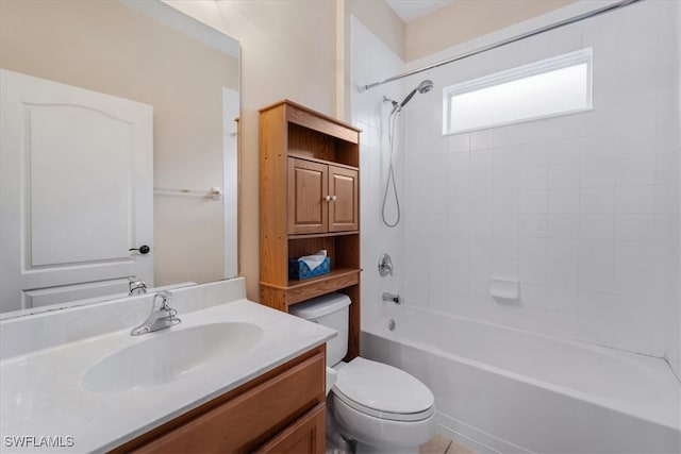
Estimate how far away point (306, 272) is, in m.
1.470
